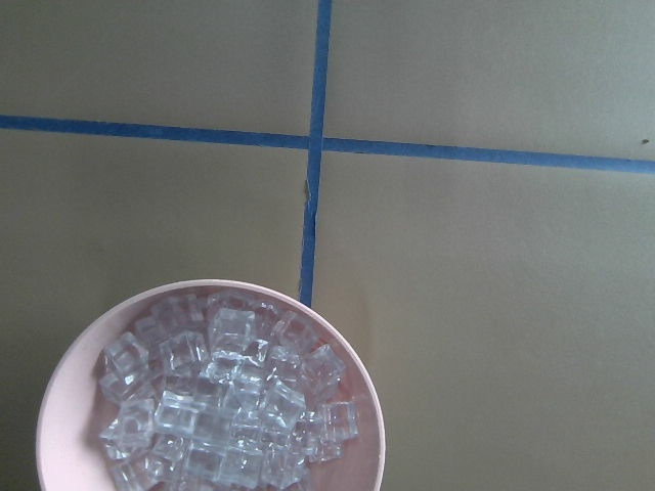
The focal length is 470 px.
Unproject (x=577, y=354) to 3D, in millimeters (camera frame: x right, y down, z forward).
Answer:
(201, 89, 381)

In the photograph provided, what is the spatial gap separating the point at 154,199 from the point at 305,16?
18.1cm

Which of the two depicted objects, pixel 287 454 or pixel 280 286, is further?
pixel 280 286

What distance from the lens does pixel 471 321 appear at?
0.377 m

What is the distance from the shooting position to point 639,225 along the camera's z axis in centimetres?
37.8

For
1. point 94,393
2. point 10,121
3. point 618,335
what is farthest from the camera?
point 618,335

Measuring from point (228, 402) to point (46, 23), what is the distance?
308mm

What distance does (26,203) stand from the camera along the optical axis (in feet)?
1.173

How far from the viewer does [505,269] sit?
1.232 ft

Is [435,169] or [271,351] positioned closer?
[271,351]

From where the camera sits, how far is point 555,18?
0.367 metres

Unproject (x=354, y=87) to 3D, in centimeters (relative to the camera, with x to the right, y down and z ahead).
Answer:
(2.0, -12.0, 36.3)

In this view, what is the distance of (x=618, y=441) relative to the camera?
38.6 cm

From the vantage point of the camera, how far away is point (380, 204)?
0.369m

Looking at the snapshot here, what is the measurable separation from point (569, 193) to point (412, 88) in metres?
0.149

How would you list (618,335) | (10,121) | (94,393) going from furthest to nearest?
1. (618,335)
2. (10,121)
3. (94,393)

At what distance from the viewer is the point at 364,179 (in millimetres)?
367

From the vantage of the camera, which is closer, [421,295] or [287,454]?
[287,454]

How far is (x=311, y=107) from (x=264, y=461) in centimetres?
25.5

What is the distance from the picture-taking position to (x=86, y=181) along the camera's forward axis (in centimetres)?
35.9

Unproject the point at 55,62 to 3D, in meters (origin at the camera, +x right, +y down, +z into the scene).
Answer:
(-0.204, -0.136, 0.353)

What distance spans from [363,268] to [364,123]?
0.369 ft

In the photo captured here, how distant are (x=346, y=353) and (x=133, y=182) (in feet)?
0.685
